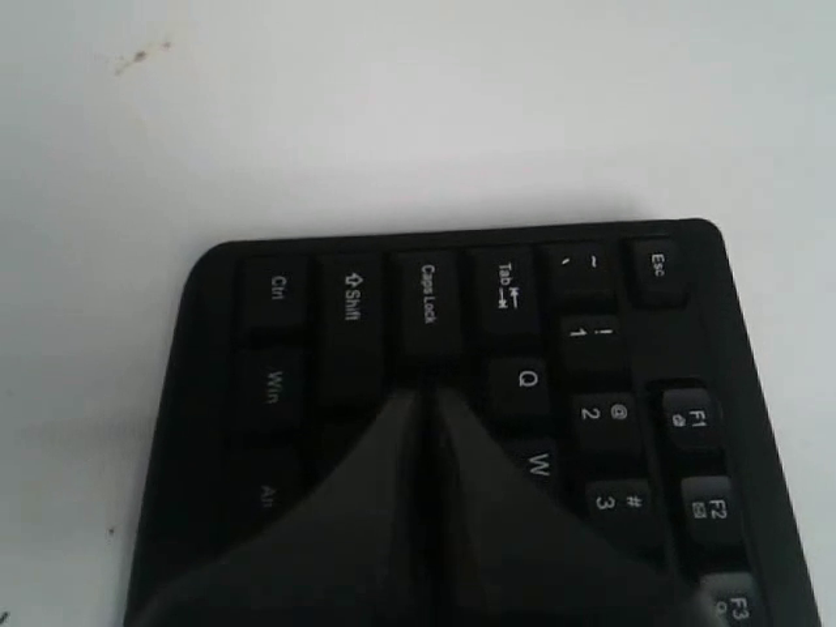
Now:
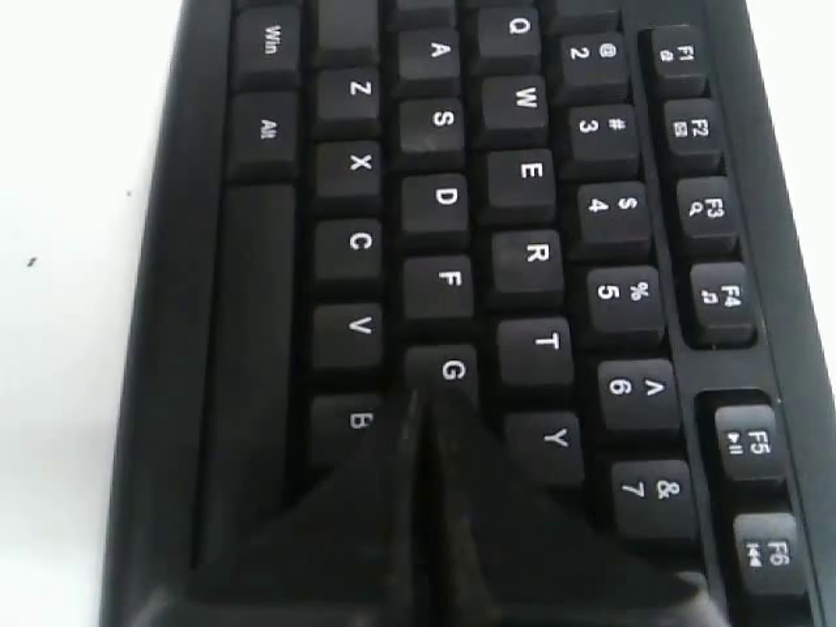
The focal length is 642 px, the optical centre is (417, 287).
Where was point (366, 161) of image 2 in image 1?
hidden
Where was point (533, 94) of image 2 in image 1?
[545, 461]
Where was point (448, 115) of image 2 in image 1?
hidden
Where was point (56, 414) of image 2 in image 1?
out of view
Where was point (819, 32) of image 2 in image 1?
[816, 351]
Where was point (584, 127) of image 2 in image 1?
[599, 503]
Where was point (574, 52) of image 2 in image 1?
[584, 413]
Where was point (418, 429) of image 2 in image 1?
on the gripper
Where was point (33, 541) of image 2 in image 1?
out of view
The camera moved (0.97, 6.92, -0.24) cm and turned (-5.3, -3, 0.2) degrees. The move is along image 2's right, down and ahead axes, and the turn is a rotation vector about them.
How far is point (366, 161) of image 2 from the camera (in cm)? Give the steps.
Match in image 1: hidden, so can't triangulate
Depth ≈ 14.6 cm
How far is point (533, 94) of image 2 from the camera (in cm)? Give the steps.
Match in image 1: (545, 461)
Lens distortion: small
Corrected for the turn = (545, 461) rotated by (5.3, 3, -0.2) degrees = (578, 400)
Shift in y = 400 − 94 = 306 px
Pixels from centre = 400 − 287 = 113 px
Depth = (focal length × move down − pixels from centre × move ahead) / shift = (642 × 6.92 − 113 × (-0.24)) / 306 = (4442.64 − (-27.12)) / 306 = 4469.76 / 306 = 14.6 cm
